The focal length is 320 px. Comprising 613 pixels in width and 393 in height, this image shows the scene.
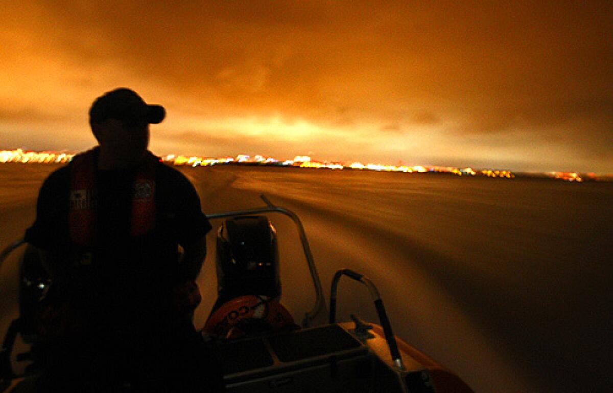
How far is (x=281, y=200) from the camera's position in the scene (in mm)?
20922

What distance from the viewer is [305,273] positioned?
5980 mm

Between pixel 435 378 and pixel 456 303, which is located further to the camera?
pixel 456 303

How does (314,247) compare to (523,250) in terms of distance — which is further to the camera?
(523,250)

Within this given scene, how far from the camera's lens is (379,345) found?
2248 mm

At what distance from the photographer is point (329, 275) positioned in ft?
19.7

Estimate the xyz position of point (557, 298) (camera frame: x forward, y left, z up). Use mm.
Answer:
(5664, -4430, -1802)

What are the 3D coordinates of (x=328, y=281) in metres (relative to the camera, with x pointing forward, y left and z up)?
(5.64, -0.38, -1.50)

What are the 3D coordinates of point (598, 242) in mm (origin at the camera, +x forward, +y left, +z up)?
(11398, -10387, -1627)

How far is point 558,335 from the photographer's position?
13.9 ft

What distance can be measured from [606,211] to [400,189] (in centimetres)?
1927

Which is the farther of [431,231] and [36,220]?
[431,231]

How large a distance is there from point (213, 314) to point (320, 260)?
451 centimetres

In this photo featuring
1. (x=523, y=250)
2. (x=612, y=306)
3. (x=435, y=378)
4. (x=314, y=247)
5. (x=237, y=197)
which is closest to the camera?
(x=435, y=378)

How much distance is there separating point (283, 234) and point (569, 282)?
21.6ft

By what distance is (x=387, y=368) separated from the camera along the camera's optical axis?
6.59 feet

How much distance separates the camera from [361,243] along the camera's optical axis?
895 cm

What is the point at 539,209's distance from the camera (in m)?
22.8

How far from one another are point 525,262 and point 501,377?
6174 mm

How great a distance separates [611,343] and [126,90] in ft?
19.0

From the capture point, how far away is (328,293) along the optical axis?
198 inches

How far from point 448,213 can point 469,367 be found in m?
15.9

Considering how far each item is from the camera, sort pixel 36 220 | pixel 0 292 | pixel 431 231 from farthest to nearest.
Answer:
pixel 431 231
pixel 0 292
pixel 36 220
